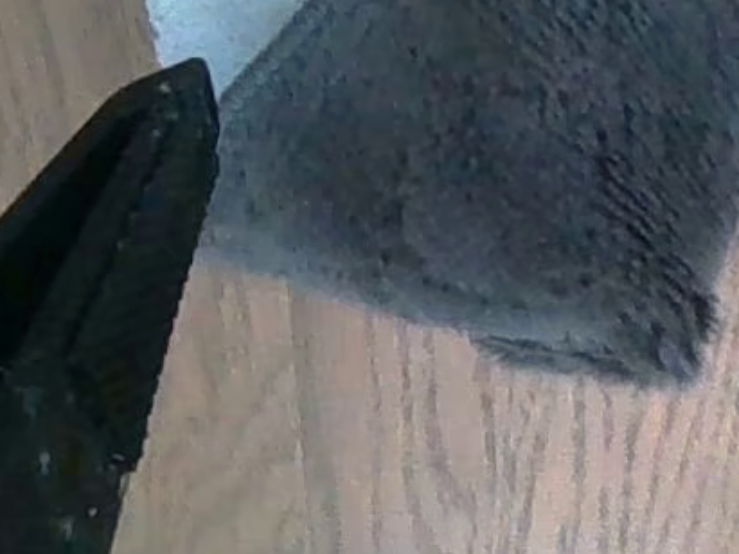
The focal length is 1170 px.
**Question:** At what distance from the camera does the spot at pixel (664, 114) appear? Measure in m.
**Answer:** 0.159 m.

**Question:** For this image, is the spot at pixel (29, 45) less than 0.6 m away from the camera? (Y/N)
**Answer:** Y.

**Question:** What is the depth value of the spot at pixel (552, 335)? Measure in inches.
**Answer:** 6.5 in.

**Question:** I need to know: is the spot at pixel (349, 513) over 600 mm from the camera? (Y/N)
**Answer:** N.

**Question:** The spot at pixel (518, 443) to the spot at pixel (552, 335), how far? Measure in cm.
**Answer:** 13.7 cm.

